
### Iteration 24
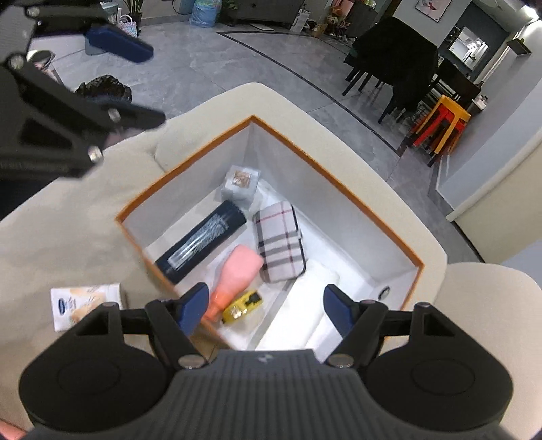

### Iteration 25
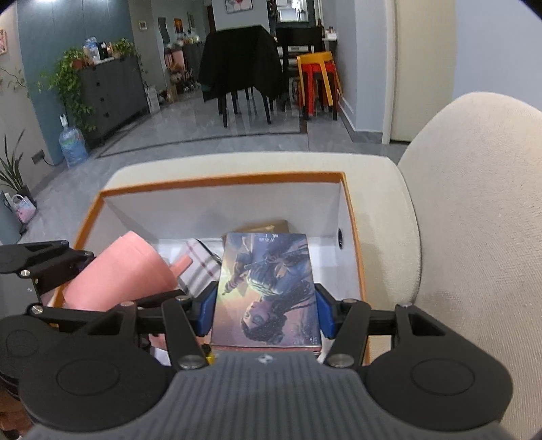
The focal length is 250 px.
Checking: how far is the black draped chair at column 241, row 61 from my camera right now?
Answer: Looking through the camera, the black draped chair at column 241, row 61 is about 1552 mm away.
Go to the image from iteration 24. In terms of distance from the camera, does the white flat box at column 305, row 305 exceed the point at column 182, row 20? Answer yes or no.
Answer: no
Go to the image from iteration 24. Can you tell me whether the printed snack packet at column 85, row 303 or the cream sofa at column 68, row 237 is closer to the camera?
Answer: In the comparison between the printed snack packet at column 85, row 303 and the cream sofa at column 68, row 237, the closer to the camera is the printed snack packet.
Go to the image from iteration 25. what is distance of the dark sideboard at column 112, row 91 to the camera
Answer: The depth of the dark sideboard at column 112, row 91 is 2189 mm.
